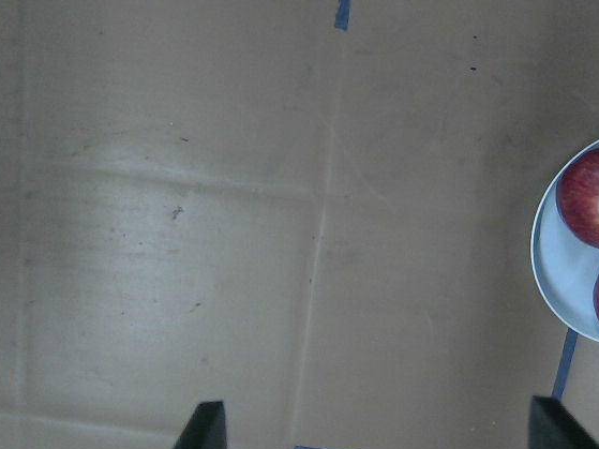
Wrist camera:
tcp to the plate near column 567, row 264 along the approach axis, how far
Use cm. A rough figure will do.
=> Around 26 cm.
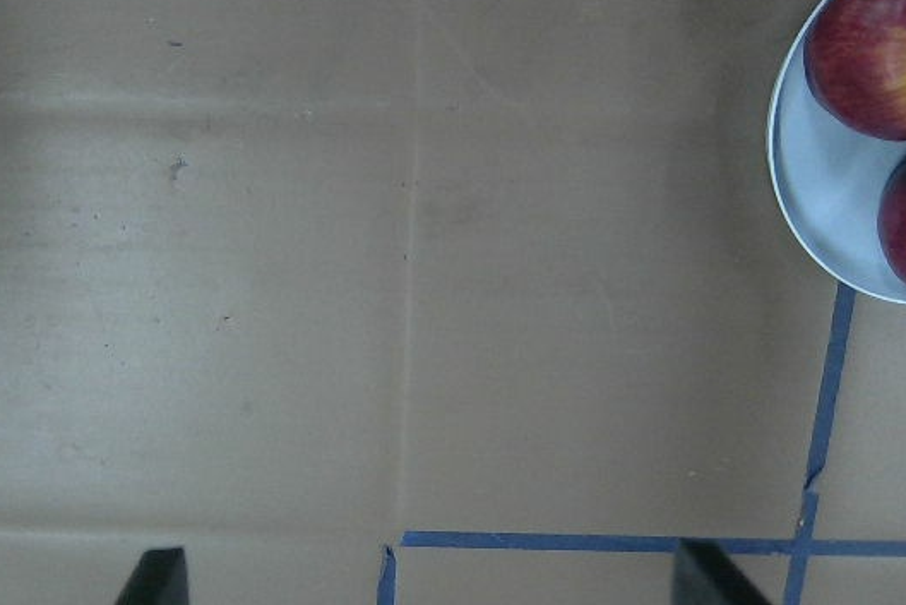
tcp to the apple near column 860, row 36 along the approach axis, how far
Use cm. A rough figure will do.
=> Around 18 cm.
